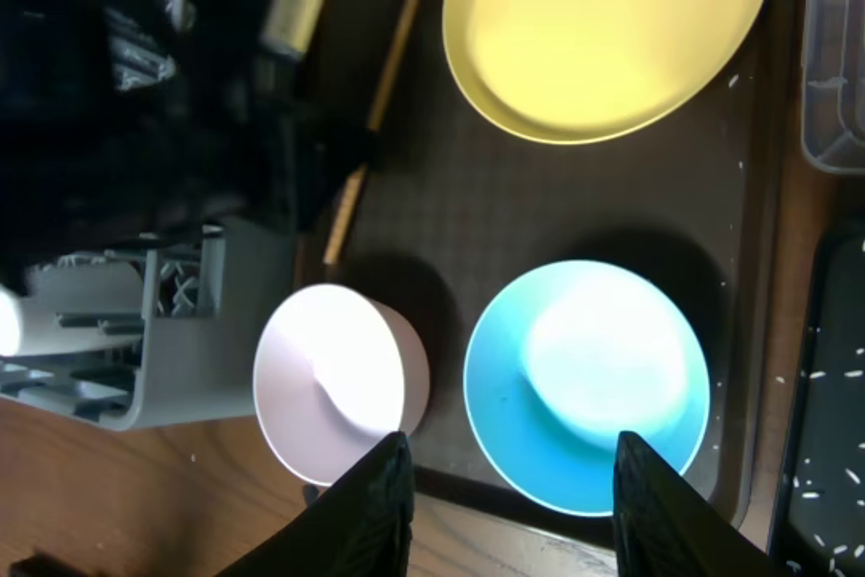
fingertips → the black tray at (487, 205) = 0.24 meters
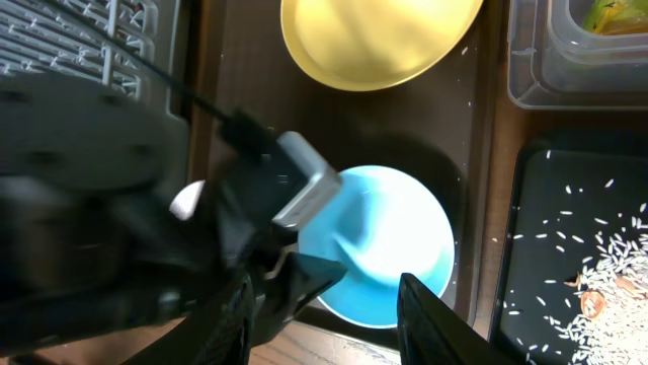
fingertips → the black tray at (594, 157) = 0.24 meters
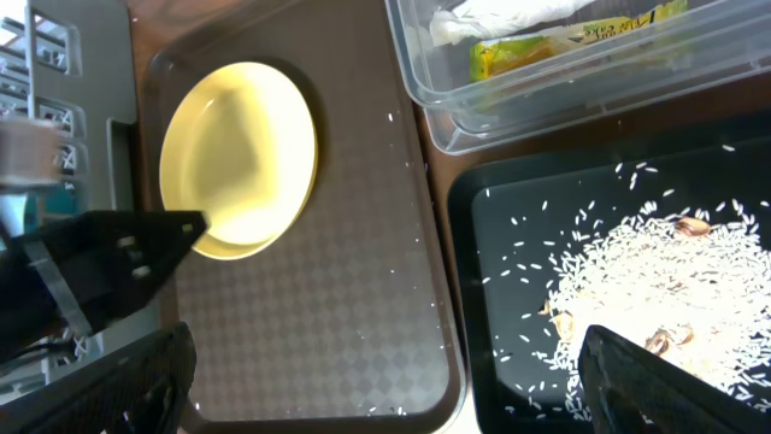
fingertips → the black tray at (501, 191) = 0.22 meters
